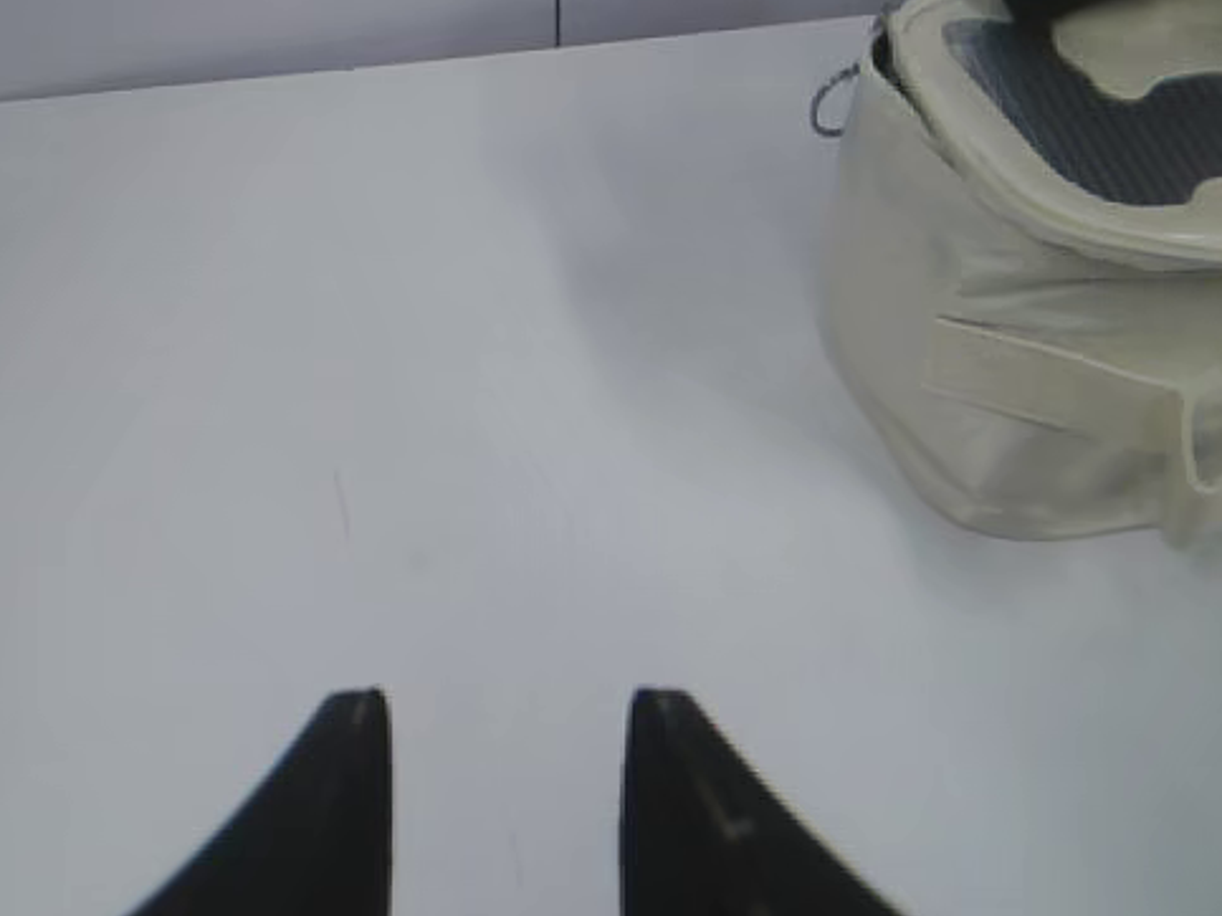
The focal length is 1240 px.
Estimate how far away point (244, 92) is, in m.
0.712
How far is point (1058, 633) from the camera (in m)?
0.436
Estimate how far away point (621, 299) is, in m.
0.571
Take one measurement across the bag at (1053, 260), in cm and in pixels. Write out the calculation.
Real size ≈ 17.8 cm
Edges: (1053, 29), (1053, 537)
Apparent size = 537 − 29 = 508 px
